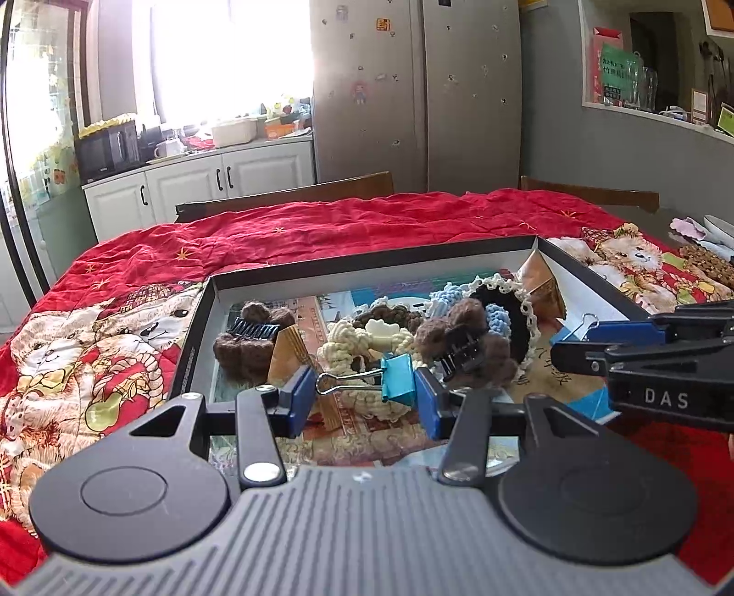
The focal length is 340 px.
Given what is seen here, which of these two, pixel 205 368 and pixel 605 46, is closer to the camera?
pixel 205 368

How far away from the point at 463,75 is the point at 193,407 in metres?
1.482

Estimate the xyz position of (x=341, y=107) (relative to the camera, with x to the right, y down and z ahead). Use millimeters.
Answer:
(-82, -705, 1175)

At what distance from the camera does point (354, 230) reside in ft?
1.375

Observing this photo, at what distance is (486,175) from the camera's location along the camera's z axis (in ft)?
4.534

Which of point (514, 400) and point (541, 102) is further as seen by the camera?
point (541, 102)

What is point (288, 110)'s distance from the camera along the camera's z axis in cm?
160.7

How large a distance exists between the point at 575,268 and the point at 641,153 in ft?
3.193

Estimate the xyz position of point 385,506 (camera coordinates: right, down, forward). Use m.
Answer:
(0.004, 0.038, 0.051)

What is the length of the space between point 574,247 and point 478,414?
0.377 meters

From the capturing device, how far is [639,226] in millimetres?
497

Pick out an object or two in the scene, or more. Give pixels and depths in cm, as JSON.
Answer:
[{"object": "shallow black box", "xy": [376, 264], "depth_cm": 29.6}, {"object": "fridge", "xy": [413, 92], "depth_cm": 117.7}, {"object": "light blue binder clip", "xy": [397, 378], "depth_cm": 15.4}]

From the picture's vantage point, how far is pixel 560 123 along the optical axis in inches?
43.76

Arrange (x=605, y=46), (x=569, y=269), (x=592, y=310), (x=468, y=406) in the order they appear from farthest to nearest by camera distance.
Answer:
(x=605, y=46) → (x=569, y=269) → (x=592, y=310) → (x=468, y=406)

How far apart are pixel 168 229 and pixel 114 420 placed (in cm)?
38.0

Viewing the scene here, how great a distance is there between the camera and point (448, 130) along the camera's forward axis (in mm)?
1269

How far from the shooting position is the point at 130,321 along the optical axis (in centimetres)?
27.9

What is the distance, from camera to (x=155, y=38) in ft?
4.657
